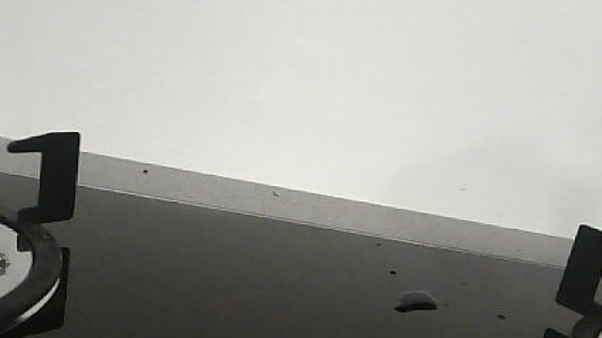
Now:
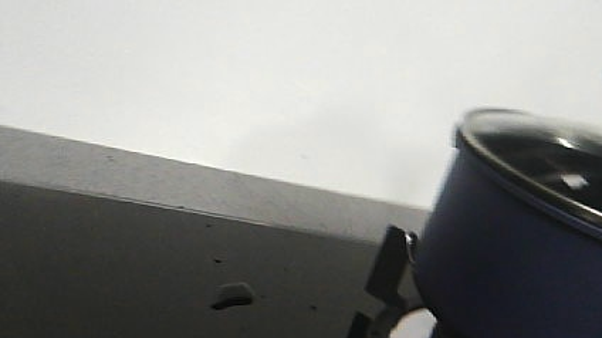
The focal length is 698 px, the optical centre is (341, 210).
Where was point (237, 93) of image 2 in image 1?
[395, 125]
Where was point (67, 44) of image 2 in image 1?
[237, 86]
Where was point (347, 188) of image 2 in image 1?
[507, 221]
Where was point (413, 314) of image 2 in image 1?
out of view
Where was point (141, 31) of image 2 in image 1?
[304, 69]
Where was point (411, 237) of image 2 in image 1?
out of view
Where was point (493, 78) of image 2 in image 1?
out of view
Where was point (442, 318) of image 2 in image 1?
out of view
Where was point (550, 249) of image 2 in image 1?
out of view
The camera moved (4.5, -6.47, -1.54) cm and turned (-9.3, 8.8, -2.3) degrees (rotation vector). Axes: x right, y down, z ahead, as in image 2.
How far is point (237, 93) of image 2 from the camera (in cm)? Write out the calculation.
In image 1: (395, 125)
Lens distortion: small
With the camera's turn undone = (395, 125) rotated by (9.3, -8.8, 2.3) degrees = (293, 7)
Shift in y = 7 − 93 = -86 px
Pixels from centre = 7 − 210 = -203 px
Depth = (focal length × move down − pixels from centre × move ahead) / shift = (698 × (-6.47) − (-203) × (-1.54)) / (-86) = (-4516.06 − 312.62) / (-86) = -4828.68 / (-86) = 56.1 cm
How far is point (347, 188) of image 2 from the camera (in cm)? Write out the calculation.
In image 1: (507, 221)
Lens distortion: small
With the camera's turn undone = (507, 221) rotated by (9.3, -8.8, 2.3) degrees = (399, 112)
Shift in y = 112 − 188 = -76 px
Pixels from centre = 112 − 210 = -98 px
Depth = (focal length × move down − pixels from centre × move ahead) / shift = (698 × (-6.47) − (-98) × (-1.54)) / (-76) = (-4516.06 − 150.92) / (-76) = -4666.98 / (-76) = 61.4 cm
